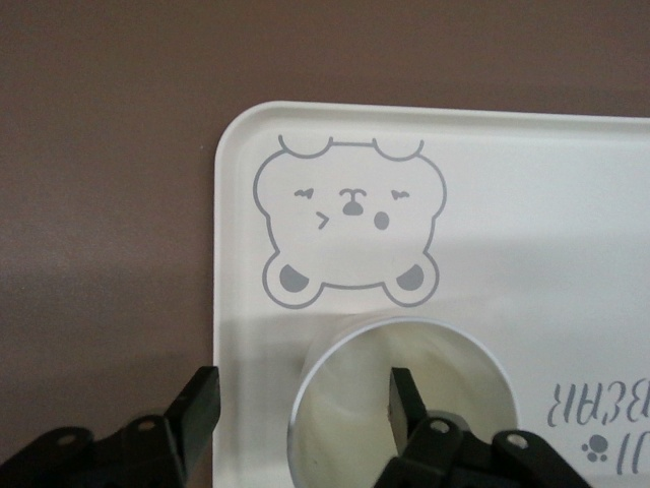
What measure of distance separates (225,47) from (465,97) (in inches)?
5.29

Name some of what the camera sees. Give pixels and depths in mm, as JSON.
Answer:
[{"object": "cup", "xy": [345, 417], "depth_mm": 199}]

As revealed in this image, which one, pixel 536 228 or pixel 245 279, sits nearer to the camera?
pixel 245 279

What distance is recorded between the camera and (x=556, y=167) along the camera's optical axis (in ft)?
0.735

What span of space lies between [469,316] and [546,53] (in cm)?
16.0

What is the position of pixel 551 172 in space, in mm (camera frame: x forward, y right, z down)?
(224, 128, -44)

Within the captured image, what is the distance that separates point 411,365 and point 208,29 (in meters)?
0.205

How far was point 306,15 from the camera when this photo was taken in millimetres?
213

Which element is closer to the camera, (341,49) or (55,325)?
(55,325)

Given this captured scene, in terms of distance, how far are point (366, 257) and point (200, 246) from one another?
0.086 metres

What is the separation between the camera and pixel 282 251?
20.4 centimetres

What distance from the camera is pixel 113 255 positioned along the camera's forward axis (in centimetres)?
19.7

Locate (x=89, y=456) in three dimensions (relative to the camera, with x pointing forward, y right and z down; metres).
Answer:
(0.106, -0.065, 0.057)

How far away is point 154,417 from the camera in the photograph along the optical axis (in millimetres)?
119

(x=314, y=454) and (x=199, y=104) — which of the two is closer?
(x=314, y=454)

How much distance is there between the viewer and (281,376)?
20.0 cm

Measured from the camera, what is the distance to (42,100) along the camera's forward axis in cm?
19.7

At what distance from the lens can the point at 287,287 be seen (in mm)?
203
